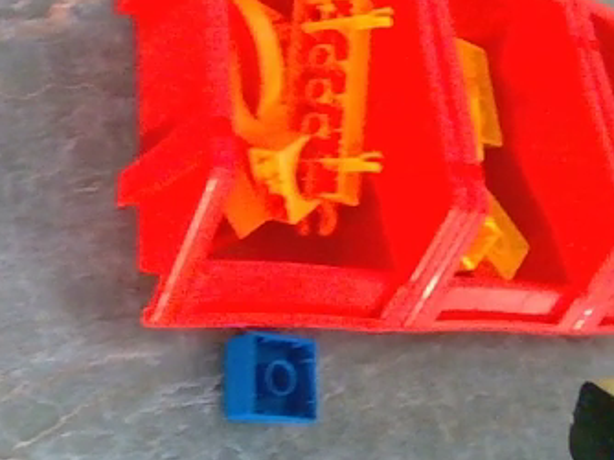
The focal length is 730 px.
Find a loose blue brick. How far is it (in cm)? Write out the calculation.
Position in the image: (271, 376)
Edges: (223, 378), (317, 378)
Size in pixels = 317 - 223 = 94 px
Physical size ≈ 3.7 cm
Depth = focal length × physical size / size in pixels = 730 × 3.7 / 94 = 28.7 cm
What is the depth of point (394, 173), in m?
0.311
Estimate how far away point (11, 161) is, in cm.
27.8
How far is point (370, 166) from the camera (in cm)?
29.2
